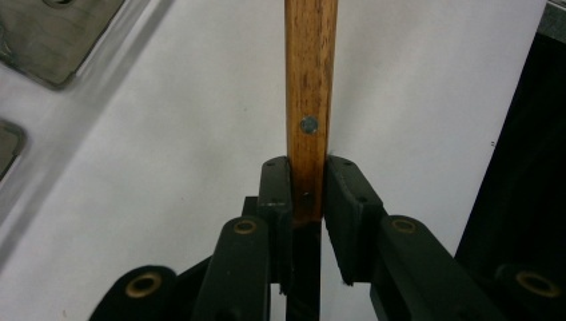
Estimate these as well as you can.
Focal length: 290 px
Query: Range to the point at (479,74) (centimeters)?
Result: 18.3 cm.
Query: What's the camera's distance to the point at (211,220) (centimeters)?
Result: 15.9 cm.
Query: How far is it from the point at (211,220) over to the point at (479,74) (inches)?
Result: 7.4 in.
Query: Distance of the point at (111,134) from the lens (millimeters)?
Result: 164 mm.
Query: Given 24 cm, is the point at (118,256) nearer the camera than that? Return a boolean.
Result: True
